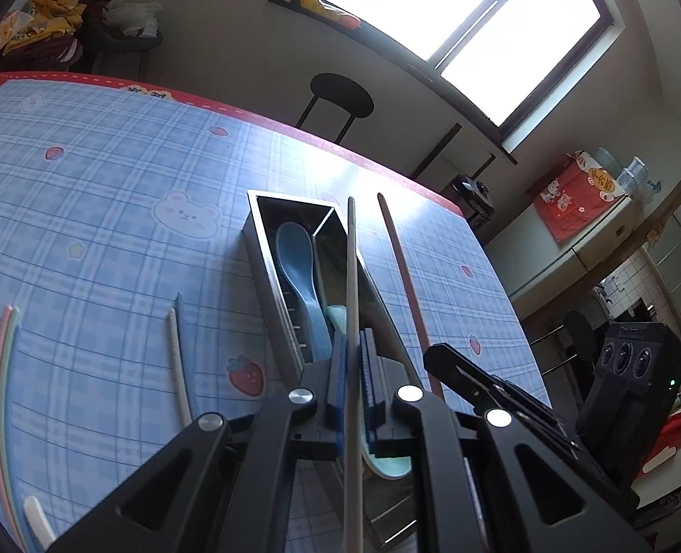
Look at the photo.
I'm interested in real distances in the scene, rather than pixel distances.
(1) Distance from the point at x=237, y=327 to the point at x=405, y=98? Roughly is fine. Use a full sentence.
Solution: The direct distance between the point at x=405, y=98 and the point at x=237, y=327 works out to 125 cm.
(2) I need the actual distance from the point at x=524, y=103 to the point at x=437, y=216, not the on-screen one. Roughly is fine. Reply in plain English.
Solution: Straight-line distance, the point at x=524, y=103 to the point at x=437, y=216: 145 cm.
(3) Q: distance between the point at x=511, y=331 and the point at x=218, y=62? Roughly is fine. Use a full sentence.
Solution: The distance of the point at x=511, y=331 from the point at x=218, y=62 is about 123 cm.
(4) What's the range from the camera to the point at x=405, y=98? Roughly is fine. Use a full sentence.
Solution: The image puts the point at x=405, y=98 at a depth of 107 cm.
